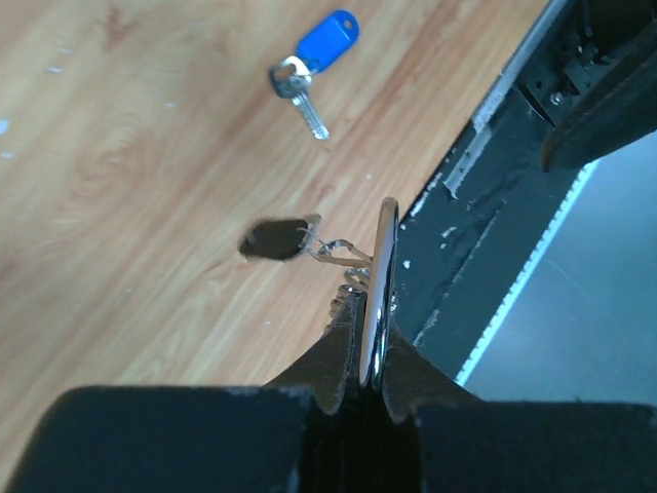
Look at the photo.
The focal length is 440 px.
which nearer the table at 79,204 vs the spot at pixel 375,30	the table at 79,204
depth margin the spot at pixel 530,22 over the spot at pixel 119,151	8.8 centimetres
the spot at pixel 449,238 z-depth	33.3 centimetres
